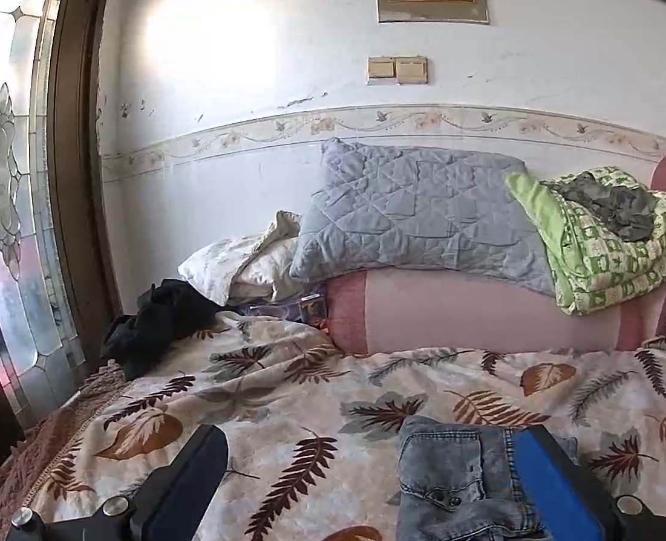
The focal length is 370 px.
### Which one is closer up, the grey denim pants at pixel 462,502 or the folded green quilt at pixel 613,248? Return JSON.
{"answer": "grey denim pants"}

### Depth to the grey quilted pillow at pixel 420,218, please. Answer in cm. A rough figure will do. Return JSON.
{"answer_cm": 79}

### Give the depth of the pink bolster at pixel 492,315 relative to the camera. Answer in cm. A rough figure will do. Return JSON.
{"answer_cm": 76}

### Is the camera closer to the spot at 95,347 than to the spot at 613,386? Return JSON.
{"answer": false}

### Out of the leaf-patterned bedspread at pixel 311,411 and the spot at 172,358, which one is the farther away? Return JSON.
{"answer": "spot at 172,358"}

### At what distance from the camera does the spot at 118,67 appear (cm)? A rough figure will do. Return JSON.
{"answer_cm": 111}

